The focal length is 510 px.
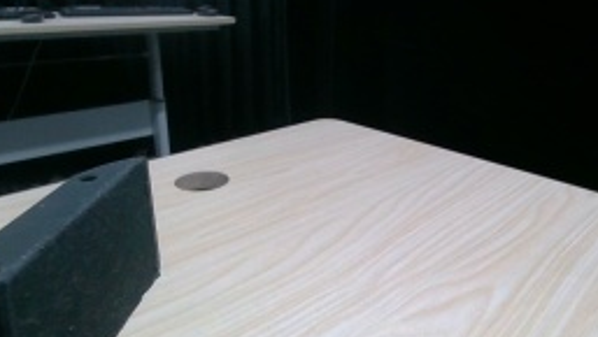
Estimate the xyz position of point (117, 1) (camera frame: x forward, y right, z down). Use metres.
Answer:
(2.097, -0.729, -0.683)

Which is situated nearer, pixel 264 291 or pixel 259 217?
pixel 264 291

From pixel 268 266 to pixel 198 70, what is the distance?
227.9cm

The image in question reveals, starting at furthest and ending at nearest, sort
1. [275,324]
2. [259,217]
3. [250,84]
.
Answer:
[250,84], [259,217], [275,324]

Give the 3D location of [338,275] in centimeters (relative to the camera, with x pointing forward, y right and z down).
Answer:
(33.5, 2.7, 7.0)

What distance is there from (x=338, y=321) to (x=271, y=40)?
2.534m

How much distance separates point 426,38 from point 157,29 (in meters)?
0.881

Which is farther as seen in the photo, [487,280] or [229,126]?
[229,126]

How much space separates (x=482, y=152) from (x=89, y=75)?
1.594m

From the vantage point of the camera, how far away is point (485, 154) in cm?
142.6

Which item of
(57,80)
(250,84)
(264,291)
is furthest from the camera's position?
(250,84)

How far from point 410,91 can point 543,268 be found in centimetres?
134.5

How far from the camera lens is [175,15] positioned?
1918 mm

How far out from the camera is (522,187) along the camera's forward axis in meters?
0.464

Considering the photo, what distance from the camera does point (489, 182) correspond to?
477 mm

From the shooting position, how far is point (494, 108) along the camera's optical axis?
1.369m

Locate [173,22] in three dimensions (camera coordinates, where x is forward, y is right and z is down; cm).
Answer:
(174.3, -42.1, -50.0)

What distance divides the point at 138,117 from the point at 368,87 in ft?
3.204

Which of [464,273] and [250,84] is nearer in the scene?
[464,273]

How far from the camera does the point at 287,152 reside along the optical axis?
22.20 inches

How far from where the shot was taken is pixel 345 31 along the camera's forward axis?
163.8 cm

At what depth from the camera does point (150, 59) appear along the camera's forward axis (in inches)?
80.00

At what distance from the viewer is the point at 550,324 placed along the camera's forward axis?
0.284 m
